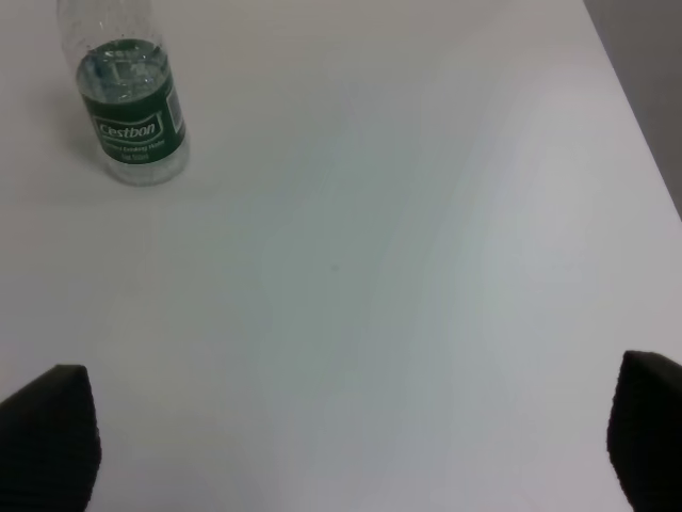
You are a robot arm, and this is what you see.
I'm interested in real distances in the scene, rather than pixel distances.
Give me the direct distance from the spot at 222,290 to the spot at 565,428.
A string stretched from the spot at 222,290 to the spot at 565,428 would measure 21.3 centimetres.
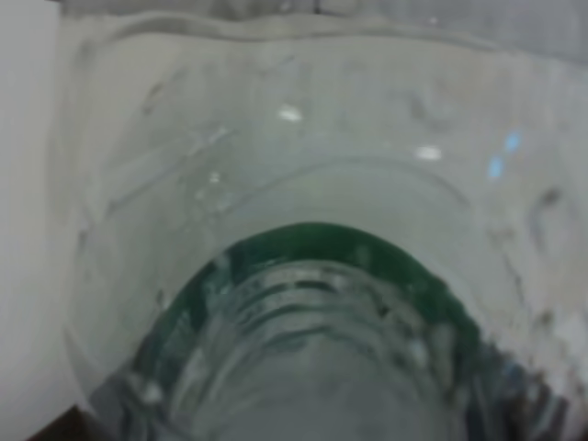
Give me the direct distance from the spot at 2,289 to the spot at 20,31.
A string stretched from the spot at 2,289 to the spot at 20,31 would measure 12.9 centimetres.
